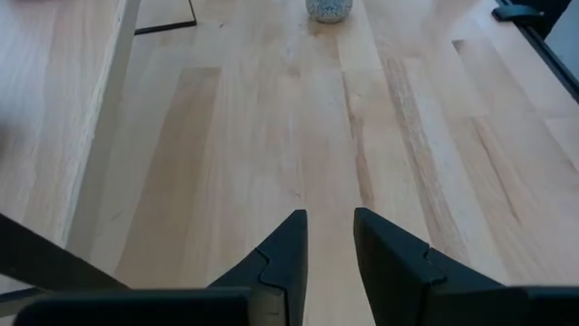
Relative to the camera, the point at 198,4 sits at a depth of 47 cm.
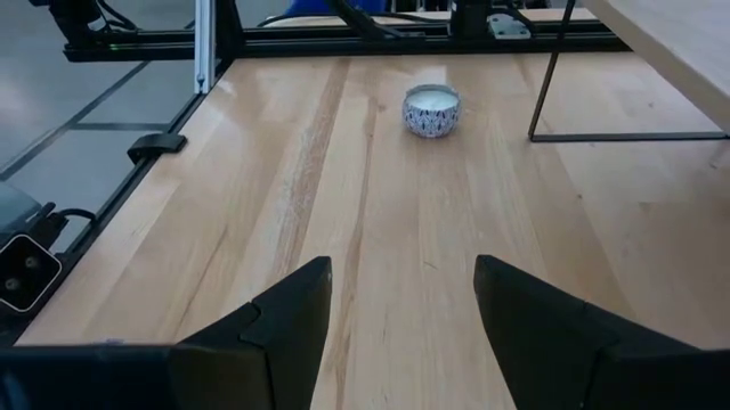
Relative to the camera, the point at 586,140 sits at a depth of 38 cm.
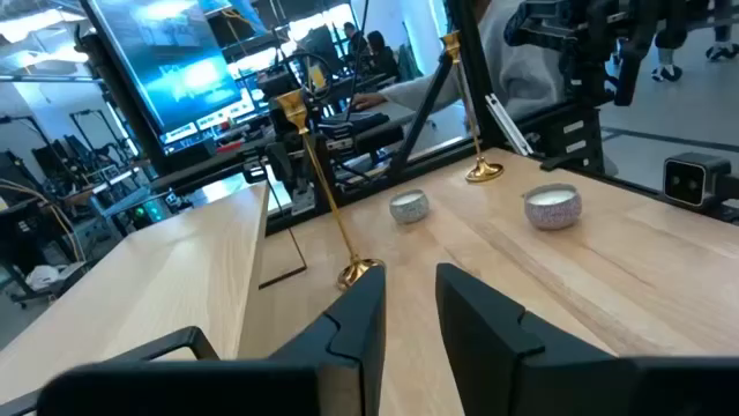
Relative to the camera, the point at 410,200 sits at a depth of 58 cm.
